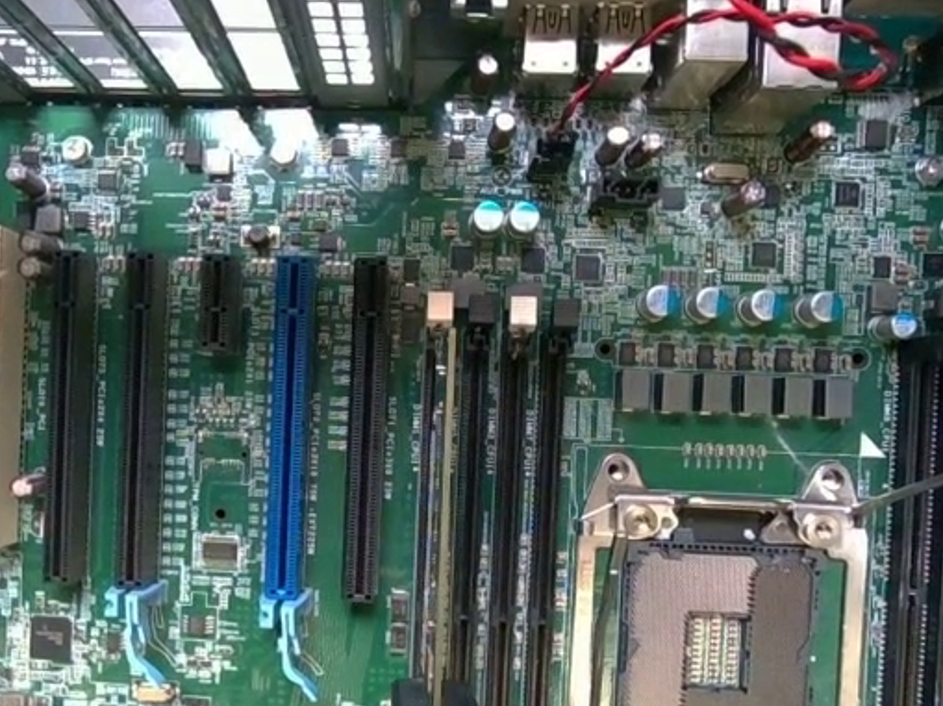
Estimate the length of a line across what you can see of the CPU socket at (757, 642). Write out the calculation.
Real span ≈ 7.8 cm
Edges: (572, 635), (864, 647)
Span in the image = √((864 − 572)² + (647 − 635)²) = 292 px
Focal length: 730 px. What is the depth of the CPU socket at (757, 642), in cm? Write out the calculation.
Depth = focal length × real span / span in the image = 730 × 7.8 / 292 = 19.5 cm
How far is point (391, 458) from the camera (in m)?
0.200
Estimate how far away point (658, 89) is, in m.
0.187
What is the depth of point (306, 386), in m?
0.197
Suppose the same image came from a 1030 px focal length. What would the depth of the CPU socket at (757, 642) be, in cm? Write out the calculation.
Depth = focal length × real span / span in the image = 1030 × 7.8 / 292 = 27.5 cm
